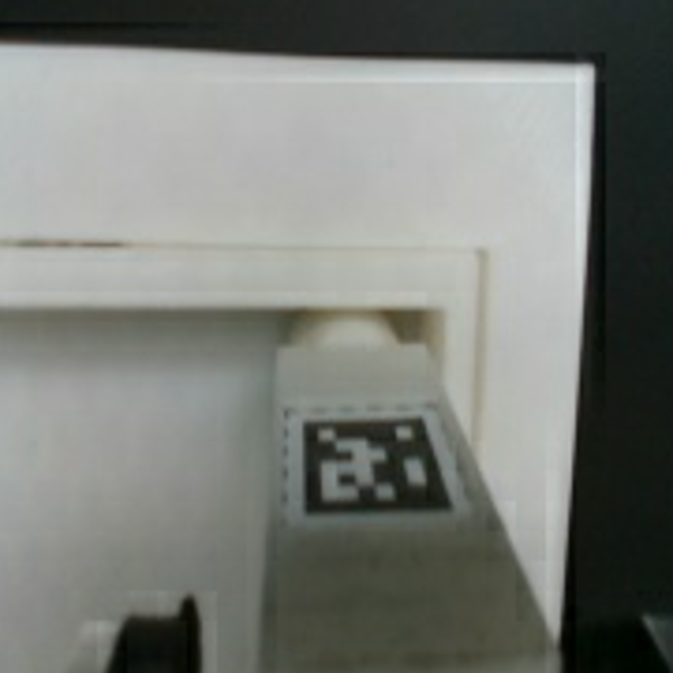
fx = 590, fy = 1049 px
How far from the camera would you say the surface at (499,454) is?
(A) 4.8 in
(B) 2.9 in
A
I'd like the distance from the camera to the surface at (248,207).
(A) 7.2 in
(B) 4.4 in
B
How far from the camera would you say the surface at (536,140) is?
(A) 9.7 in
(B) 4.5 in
B
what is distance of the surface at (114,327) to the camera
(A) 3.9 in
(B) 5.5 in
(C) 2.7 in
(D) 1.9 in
B
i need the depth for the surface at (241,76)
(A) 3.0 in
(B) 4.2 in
B
